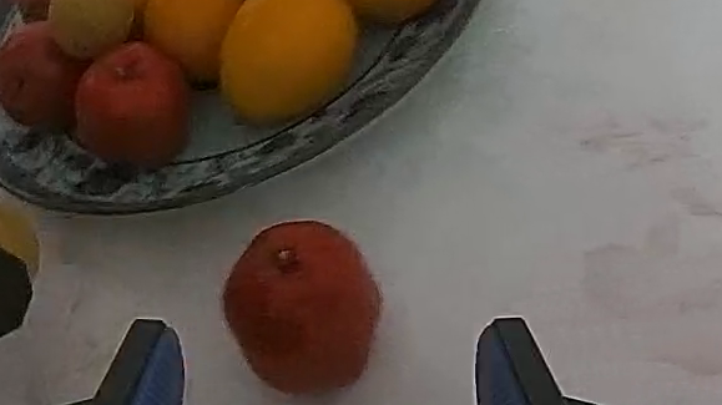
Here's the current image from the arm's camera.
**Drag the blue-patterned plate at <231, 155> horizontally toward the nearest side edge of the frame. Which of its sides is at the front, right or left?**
left

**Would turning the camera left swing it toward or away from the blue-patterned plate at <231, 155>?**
toward

